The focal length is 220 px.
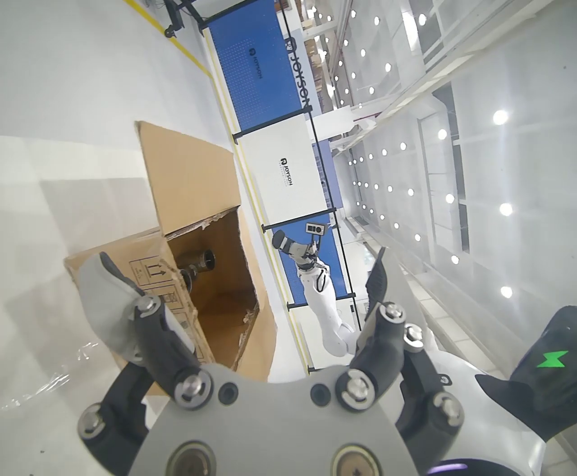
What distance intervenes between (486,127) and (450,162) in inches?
39.81

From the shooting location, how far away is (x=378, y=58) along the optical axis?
519.3 cm

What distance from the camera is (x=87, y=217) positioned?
313mm

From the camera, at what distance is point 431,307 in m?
5.418

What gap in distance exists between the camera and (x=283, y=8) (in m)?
2.575

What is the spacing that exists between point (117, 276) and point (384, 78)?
7270mm

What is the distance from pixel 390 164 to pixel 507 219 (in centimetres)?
361.1

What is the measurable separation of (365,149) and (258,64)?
215.60 inches

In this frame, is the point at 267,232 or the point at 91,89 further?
the point at 267,232

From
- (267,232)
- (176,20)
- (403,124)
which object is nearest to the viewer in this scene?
(176,20)

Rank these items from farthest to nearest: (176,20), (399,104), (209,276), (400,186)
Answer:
(400,186)
(399,104)
(176,20)
(209,276)

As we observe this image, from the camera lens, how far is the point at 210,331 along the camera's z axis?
43.8 centimetres

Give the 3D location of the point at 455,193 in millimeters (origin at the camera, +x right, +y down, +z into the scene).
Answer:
(4034, -1092, 4665)

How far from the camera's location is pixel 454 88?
4.019 meters

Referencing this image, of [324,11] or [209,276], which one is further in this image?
[324,11]

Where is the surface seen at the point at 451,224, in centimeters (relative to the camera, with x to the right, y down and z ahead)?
(417.5, -40.7, 498.0)

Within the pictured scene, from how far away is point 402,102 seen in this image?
4.769 metres

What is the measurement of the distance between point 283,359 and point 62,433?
10.430 ft

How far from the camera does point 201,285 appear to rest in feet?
1.798

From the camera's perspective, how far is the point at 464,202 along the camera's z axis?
14.766ft

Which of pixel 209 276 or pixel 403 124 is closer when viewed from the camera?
pixel 209 276

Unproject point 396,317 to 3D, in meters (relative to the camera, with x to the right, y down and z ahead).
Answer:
(0.042, 0.026, 0.074)

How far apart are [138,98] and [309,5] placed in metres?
4.444
